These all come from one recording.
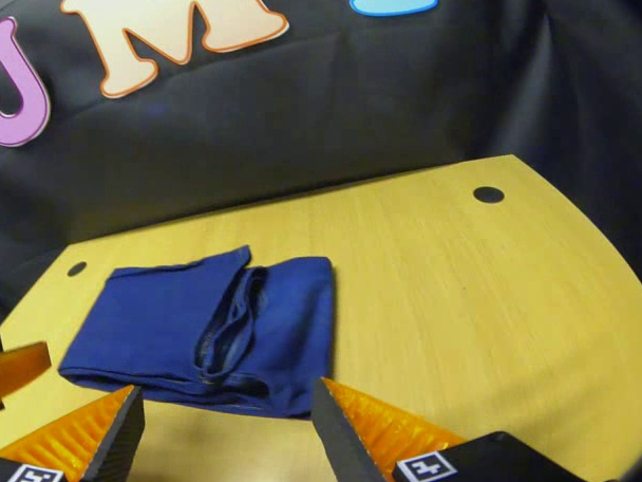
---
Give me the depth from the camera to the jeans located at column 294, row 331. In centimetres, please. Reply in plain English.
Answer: The photo places the jeans located at column 294, row 331 at a depth of 36.7 cm.
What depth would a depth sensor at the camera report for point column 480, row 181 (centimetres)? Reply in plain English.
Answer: The z-distance from the camera to point column 480, row 181 is 62.1 cm.
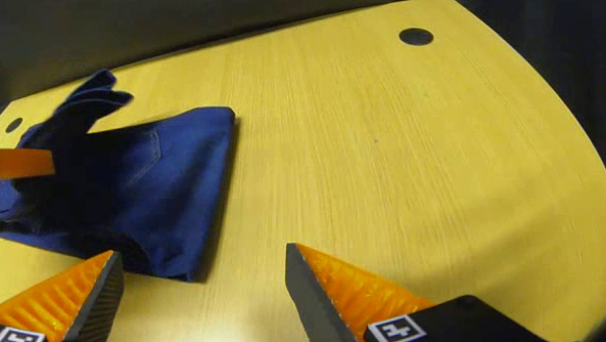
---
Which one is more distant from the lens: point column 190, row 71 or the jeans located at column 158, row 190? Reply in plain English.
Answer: Between point column 190, row 71 and the jeans located at column 158, row 190, the more distant from the lens is point column 190, row 71.
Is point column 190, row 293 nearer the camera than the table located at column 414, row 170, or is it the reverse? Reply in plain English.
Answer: Between point column 190, row 293 and the table located at column 414, row 170, the one more in the foreground is point column 190, row 293.
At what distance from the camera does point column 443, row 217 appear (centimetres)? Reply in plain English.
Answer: Point column 443, row 217 appears at a camera distance of 30.0 cm.
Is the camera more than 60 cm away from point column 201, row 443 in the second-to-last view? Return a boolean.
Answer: False
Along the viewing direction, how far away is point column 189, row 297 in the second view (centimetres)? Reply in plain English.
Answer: Relative to the camera, point column 189, row 297 in the second view sits at a depth of 27.7 cm.
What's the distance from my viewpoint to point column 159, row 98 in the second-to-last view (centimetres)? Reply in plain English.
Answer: Point column 159, row 98 in the second-to-last view lies at roughly 52.7 cm from the camera.
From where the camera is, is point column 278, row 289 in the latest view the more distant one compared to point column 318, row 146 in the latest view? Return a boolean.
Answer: False
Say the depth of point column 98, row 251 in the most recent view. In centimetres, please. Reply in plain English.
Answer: Point column 98, row 251 in the most recent view lies at roughly 30.3 cm from the camera.
